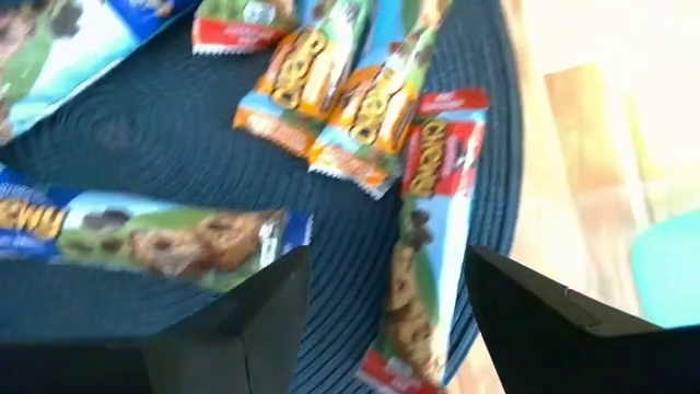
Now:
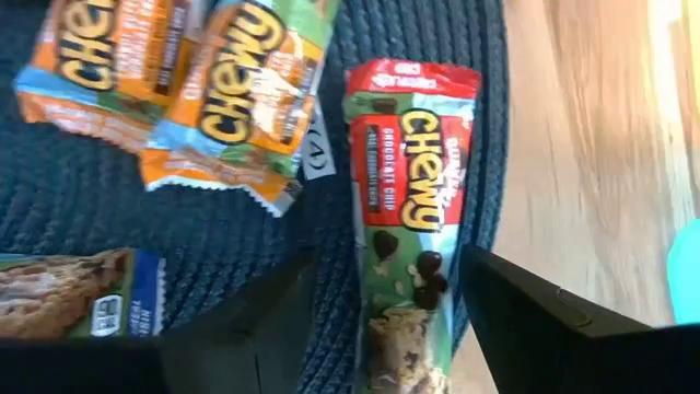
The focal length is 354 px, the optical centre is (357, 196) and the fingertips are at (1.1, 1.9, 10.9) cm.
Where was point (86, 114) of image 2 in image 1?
[270, 123]
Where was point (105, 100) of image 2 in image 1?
[288, 114]
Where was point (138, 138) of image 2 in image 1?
[295, 140]
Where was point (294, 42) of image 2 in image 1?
[406, 89]
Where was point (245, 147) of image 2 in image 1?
[371, 148]
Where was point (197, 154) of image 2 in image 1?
[340, 151]
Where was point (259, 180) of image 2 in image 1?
[369, 173]
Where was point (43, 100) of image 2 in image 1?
[249, 112]
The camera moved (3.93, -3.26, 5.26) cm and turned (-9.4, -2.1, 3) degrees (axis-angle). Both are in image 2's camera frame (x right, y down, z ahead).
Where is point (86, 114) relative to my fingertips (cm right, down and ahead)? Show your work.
In image 1: (270, 123)
Lens distortion: small
With the camera's turn undone = (270, 123) rotated by (9.4, 2.1, -3) degrees = (274, 65)
Disparity in x = 274 - 86 = 188 px
Pixels from centre = 274 - 357 = -83 px
Depth = (focal length · move right - pixels from centre · move ahead) / disparity = (354 · 3.93 - (-83) · 5.26) / 188 = (1391.22 - (-436.58)) / 188 = 1827.8 / 188 = 9.7 cm
Right of the camera = (x - centre x) · depth / focal length = (86 - 357) · 9.7 / 354 = -7.4 cm
Down from the camera = (y - centre y) · depth / focal length = (114 - 196) · 9.7 / 354 = -2.2 cm
From the fingertips = (right, down, depth) - fingertips = (-7.4, -2.2, 9.7) - (1.1, 1.9, 10.9) = (-8.5, -4.1, -1.2) cm
Would the fingertips close on that exact spot? no
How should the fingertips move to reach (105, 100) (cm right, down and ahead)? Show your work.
In image 1: (288, 114)
Lens distortion: small
With the camera's turn undone = (288, 114) rotated by (9.4, 2.1, -3) degrees = (292, 54)
Disparity in x = 292 - 105 = 187 px
Pixels from centre = 292 - 357 = -65 px
Depth = (focal length · move right - pixels from centre · move ahead) / disparity = (354 · 3.93 - (-65) · 5.26) / 187 = (1391.22 - (-341.9)) / 187 = 1733.12 / 187 = 9.3 cm
Right of the camera = (x - centre x) · depth / focal length = (105 - 357) · 9.3 / 354 = -6.6 cm
Down from the camera = (y - centre y) · depth / focal length = (100 - 196) · 9.3 / 354 = -2.5 cm
From the fingertips = (right, down, depth) - fingertips = (-6.6, -2.5, 9.3) - (1.1, 1.9, 10.9) = (-7.7, -4.4, -1.6) cm
Would the fingertips close on that exact spot? no
